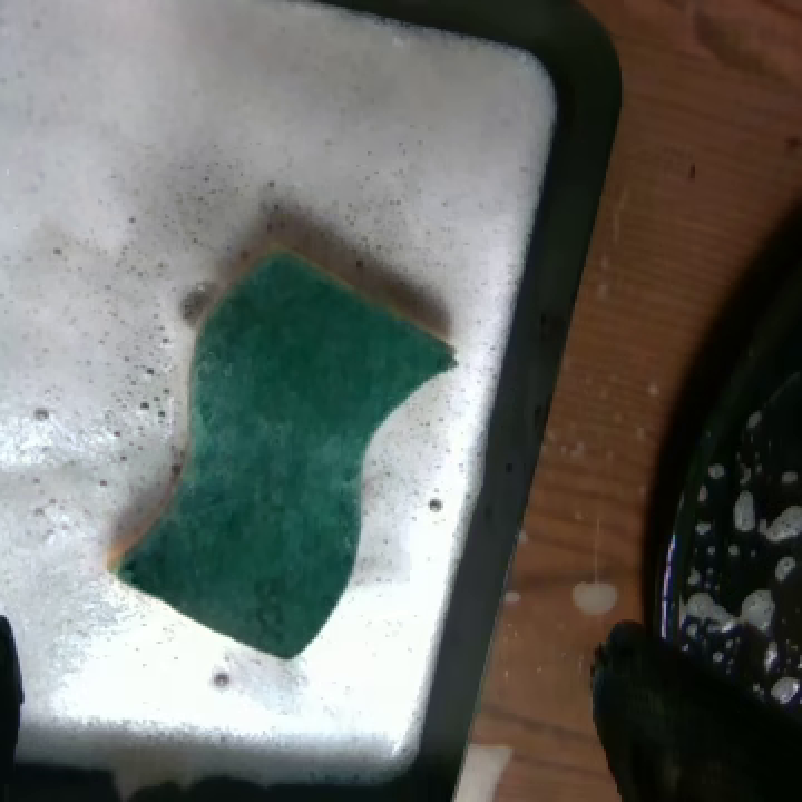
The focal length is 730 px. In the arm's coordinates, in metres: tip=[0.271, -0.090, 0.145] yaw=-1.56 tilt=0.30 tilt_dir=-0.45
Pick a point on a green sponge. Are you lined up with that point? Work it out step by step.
Green sponge: at (310, 359)
Where the gripper would land: (246, 431)
Offset right in the image ≈ 0.019 m
Offset up in the image ≈ 0.022 m
Image right, in the arm's axes = (cos(yaw), sin(yaw)) = (cos(-1.56), sin(-1.56)) = (0.011, -1.000)
Image up, in the arm's axes = (-sin(yaw), cos(yaw)) = (1.000, 0.011)
Move = offset right × image right + offset up × image up = 0.019 × (0.011, -1.000) + 0.022 × (1.000, 0.011) = (0.022, -0.019) m
New position = tip + move = (0.271, -0.090) + (0.022, -0.019) = (0.293, -0.109) m
Distance to move = √(0.022² + (-0.019)²) = 0.029 m
Lined up (within 0.02 m)? 0.029 ≥ 0.02, so no
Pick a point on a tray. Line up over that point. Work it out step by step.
Tray: at (250, 731)
Where the gripper would land: (246, 431)
Offset right in the image ≈ 0.002 m
Offset up in the image ≈ -0.112 m
Image right, in the arm's axes = (cos(yaw), sin(yaw)) = (cos(-1.56), sin(-1.56)) = (0.011, -1.000)
Image up, in the arm's axes = (-sin(yaw), cos(yaw)) = (1.000, 0.011)
Move = offset right × image right + offset up × image up = 0.002 × (0.011, -1.000) + (-0.112) × (1.000, 0.011) = (-0.112, -0.003) m
New position = tip + move = (0.271, -0.090) + (-0.112, -0.003) = (0.159, -0.093) m
Distance to move = √((-0.112)² + (-0.003)²) = 0.112 m
Already lined up (within 0.02 m)? 0.112 ≥ 0.02, so no
